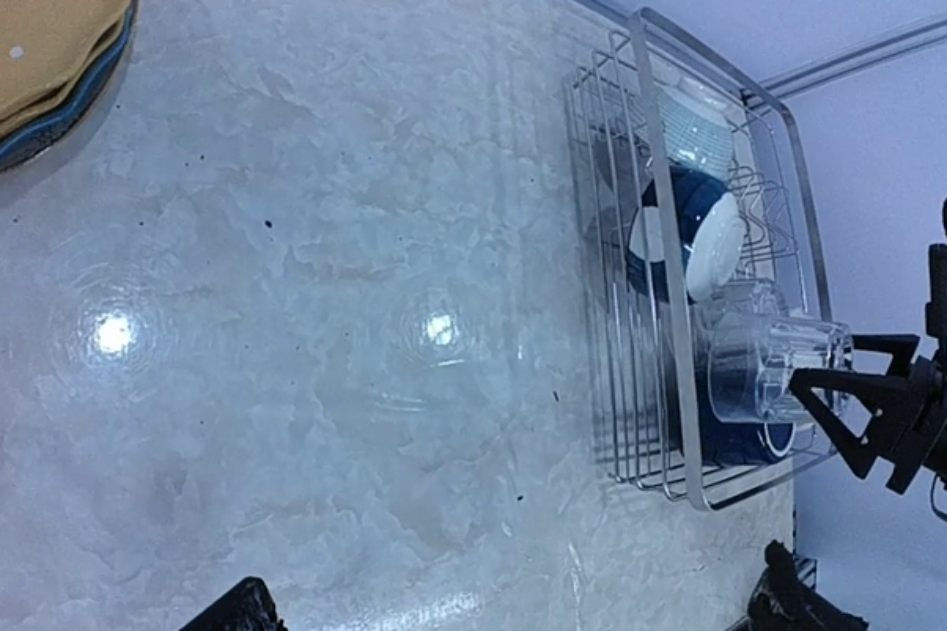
(1) The blue plate @ <40, 132> is the target. Which way does the rack @ <645, 334> have to move in the image to reach it, right or left? Answer in JSON.
Solution: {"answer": "left"}
(2) In image coordinates, must the blue plate @ <40, 132> move up or down to reach the rack @ <645, 334>? Answer in JSON.
Solution: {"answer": "down"}
(3) The rack @ <645, 334> is fixed. To meet it, should the blue plate @ <40, 132> go farther from the camera or closer to the camera? Reply with one of those two words. Answer in JSON.
Solution: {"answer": "farther"}
